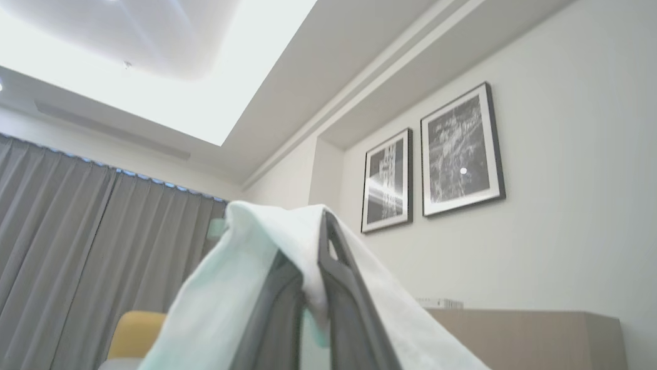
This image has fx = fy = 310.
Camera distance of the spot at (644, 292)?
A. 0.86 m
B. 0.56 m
A. 0.86 m

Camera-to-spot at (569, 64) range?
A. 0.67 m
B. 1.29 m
B. 1.29 m

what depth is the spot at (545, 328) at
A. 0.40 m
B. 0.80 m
B. 0.80 m

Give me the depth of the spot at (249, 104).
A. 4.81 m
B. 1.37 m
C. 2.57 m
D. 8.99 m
C. 2.57 m

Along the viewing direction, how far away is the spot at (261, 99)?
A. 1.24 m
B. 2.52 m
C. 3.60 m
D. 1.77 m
B. 2.52 m

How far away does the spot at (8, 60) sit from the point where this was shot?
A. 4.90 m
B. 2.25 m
B. 2.25 m

